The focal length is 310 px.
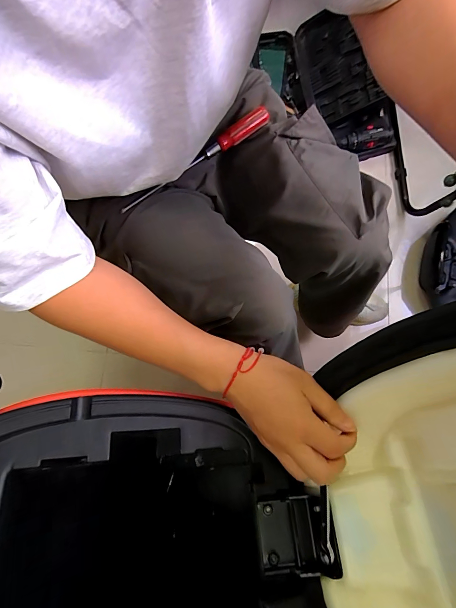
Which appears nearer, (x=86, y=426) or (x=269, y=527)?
(x=86, y=426)

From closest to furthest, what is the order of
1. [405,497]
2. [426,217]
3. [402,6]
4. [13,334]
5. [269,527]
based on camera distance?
[402,6] < [405,497] < [269,527] < [426,217] < [13,334]

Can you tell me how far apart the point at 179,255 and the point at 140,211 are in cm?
8.7

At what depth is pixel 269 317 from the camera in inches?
16.91

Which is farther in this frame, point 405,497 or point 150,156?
point 150,156

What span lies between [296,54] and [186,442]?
4.038 ft

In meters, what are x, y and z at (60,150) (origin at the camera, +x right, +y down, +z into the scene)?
(-0.134, -0.123, 0.251)

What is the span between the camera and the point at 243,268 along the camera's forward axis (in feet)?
1.481

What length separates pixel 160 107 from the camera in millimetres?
310

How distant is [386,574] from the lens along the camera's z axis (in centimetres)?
28.1

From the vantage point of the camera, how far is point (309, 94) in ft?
3.302

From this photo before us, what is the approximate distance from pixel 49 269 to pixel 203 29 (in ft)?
0.757

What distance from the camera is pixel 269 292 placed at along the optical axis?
44.4cm

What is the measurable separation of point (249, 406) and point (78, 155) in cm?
27.1

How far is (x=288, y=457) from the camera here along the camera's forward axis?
0.951 feet

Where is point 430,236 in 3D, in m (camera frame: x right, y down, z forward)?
(0.579, -0.194, 0.899)

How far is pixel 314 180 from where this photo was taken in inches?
17.21

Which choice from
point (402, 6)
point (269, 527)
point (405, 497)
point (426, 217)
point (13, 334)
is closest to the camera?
point (402, 6)

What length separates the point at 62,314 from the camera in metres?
0.296

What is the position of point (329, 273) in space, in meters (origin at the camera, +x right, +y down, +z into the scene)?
(0.148, -0.045, 0.458)

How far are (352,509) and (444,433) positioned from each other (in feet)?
0.393

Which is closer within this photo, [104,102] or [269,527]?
[104,102]

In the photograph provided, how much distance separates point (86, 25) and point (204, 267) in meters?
0.281
